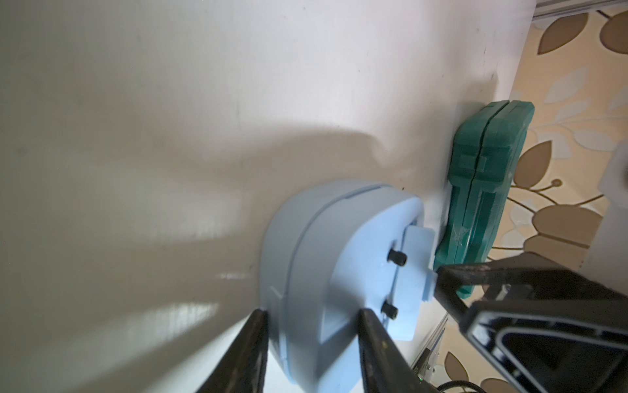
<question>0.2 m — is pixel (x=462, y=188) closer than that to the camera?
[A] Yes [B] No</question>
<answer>B</answer>
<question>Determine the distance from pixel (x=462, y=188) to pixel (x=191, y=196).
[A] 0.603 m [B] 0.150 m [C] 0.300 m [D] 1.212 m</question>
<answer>C</answer>
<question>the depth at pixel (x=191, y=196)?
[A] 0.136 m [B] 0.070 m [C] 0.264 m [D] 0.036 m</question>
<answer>B</answer>
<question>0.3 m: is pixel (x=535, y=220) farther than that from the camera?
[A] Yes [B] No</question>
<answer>A</answer>
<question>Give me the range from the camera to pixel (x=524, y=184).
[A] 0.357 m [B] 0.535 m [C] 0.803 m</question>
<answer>B</answer>
